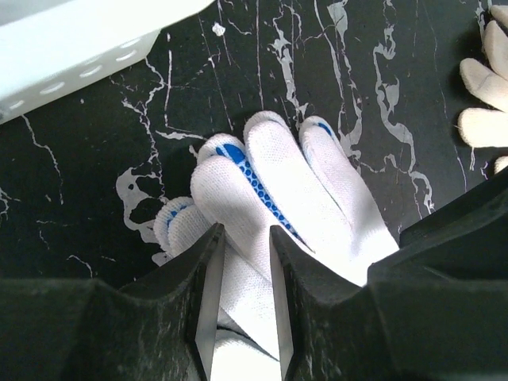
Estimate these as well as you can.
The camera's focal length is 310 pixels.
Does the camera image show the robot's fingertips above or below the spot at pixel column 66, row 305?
Above

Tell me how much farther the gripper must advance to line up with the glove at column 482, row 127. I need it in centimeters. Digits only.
11

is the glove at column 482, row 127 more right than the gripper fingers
Yes

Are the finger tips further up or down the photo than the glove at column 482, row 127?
Down

